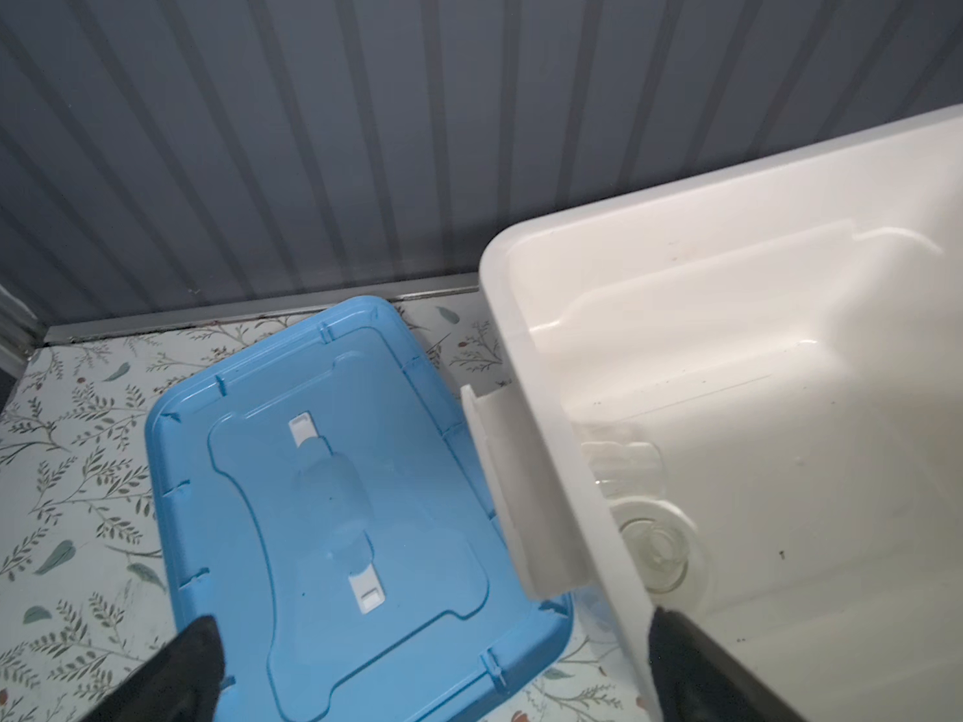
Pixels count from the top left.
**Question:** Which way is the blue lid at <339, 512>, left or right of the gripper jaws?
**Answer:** left

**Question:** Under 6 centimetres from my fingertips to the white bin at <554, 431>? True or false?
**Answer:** false

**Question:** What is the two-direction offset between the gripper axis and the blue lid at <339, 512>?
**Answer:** left by 7.2 centimetres / down by 14.5 centimetres

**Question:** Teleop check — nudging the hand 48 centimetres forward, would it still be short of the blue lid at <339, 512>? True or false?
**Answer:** false

